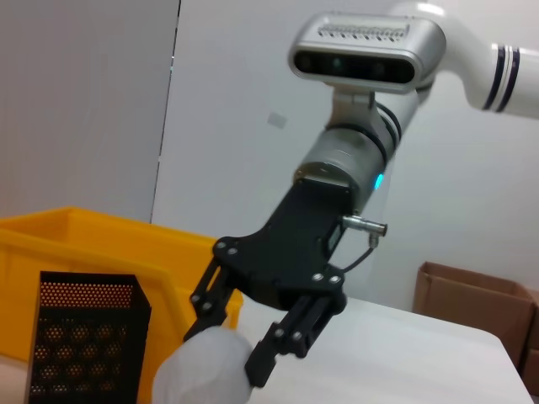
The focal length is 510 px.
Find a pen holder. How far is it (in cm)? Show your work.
Location: (84, 336)
Edges: (33, 334), (145, 345)
Span in pixels = √((145 − 33)² + (345 − 334)²) = 113 px
Physical span ≈ 7.3 cm
Distance = focal length × physical span ÷ span in pixels = 510 × 7.3 ÷ 113 = 32.9 cm
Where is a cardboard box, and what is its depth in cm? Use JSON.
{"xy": [472, 295], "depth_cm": 244.0}
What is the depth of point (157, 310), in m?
0.418
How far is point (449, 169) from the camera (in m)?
2.685
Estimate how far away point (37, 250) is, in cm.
43.8
